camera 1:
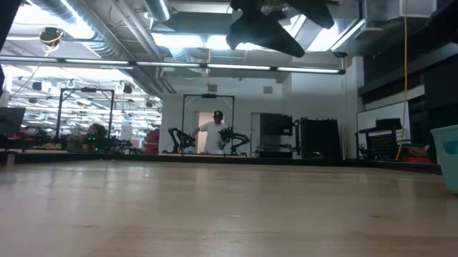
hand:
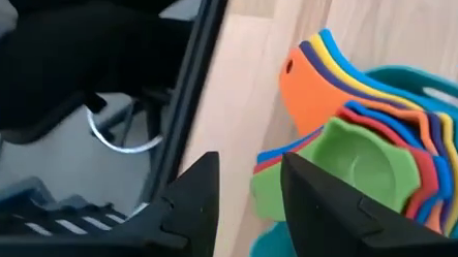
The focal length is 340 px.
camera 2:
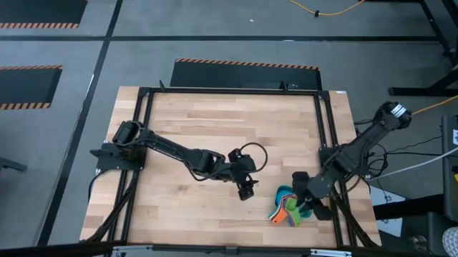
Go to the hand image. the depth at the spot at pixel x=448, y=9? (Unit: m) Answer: 0.233
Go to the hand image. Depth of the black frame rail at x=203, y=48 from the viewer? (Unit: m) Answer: 0.320
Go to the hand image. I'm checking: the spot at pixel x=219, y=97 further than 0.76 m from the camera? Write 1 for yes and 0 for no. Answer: 0
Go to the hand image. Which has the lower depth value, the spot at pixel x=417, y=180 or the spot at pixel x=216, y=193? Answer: spot at pixel x=216, y=193
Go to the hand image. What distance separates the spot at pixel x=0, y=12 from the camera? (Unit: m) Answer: 0.573
